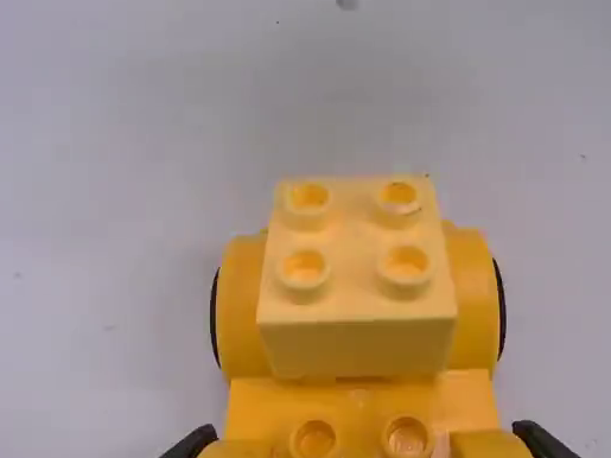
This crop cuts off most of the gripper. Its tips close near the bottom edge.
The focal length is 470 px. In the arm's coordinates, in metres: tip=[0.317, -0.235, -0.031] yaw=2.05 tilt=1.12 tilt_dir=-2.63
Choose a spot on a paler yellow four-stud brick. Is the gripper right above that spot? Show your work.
Paler yellow four-stud brick: pixel (357, 277)
Spot straight below the gripper: (367, 449)
Offset right in the image ≈ 0.001 m
Offset up in the image ≈ 0.017 m
Image right, in the arm's axes = (cos(yaw), sin(yaw)) = (cos(2.05), sin(2.05)) = (-0.461, 0.887)
Image up, in the arm's axes = (-sin(yaw), cos(yaw)) = (-0.887, -0.461)
Move = offset right × image right + offset up × image up = 0.001 × (-0.461, 0.887) + 0.017 × (-0.887, -0.461) = (-0.016, -0.007) m
New position = tip + move = (0.317, -0.235) + (-0.016, -0.007) = (0.301, -0.242) m
Length of the move = √((-0.016)² + (-0.007)²) = 0.017 m
Lined up (within 0.02 m)? 0.017 < 0.02, so yes
